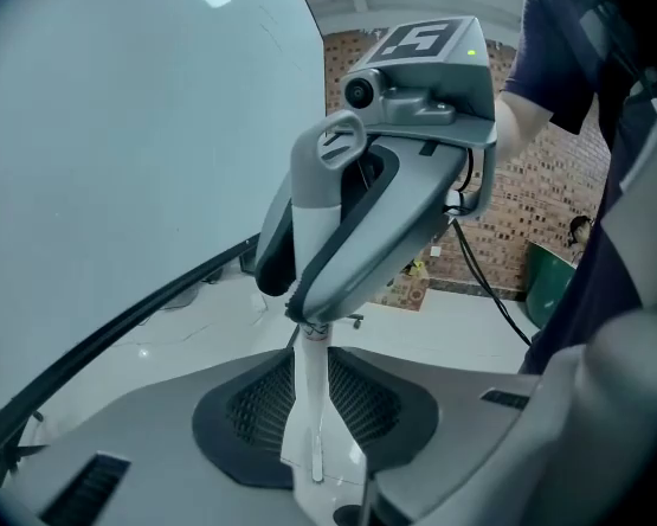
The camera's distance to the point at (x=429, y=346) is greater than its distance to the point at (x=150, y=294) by 3.2 feet.
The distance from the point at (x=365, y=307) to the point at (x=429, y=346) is 1.9 feet.
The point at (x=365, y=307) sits 4.9 feet from the camera.
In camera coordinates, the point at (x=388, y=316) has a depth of 4.5 feet.
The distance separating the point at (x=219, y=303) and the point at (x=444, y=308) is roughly 6.5 feet.
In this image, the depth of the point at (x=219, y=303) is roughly 4.5 feet.
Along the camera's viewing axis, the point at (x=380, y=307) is 4.9 feet out.
